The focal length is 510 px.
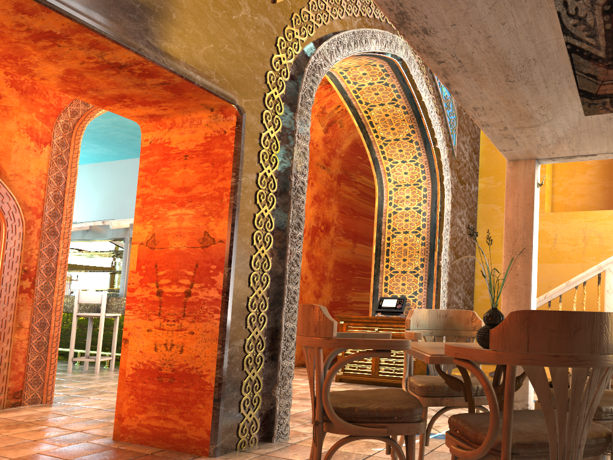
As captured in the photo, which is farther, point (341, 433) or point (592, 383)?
point (341, 433)

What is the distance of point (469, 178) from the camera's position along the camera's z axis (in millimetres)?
9240

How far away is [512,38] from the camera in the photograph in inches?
95.3

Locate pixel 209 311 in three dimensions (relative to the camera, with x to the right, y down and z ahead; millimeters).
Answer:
(-729, 646, 4282)

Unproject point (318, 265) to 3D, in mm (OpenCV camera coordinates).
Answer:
(261, 741, 10816)

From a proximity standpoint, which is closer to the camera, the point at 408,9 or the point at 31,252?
the point at 408,9

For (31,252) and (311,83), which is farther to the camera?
(31,252)

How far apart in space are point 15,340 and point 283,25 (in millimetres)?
4340

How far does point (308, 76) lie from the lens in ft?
16.4

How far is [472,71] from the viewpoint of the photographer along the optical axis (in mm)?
2736

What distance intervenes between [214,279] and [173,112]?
1453mm

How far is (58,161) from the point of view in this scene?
674 centimetres

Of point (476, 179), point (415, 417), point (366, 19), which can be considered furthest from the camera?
point (476, 179)

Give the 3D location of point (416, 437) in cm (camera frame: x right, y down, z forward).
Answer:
(100, 188, 445)

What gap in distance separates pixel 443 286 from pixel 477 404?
4656 mm

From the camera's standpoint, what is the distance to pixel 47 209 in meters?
6.61

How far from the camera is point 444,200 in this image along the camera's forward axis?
809cm

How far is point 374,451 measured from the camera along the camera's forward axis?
4.03 meters

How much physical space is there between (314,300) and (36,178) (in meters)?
5.51

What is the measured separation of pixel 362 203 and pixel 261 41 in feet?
26.2

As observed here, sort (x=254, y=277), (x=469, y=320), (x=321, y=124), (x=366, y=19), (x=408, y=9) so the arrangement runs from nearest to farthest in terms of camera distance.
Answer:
(x=408, y=9) → (x=469, y=320) → (x=254, y=277) → (x=366, y=19) → (x=321, y=124)

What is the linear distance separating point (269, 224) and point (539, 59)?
2.65 meters

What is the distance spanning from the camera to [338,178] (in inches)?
454
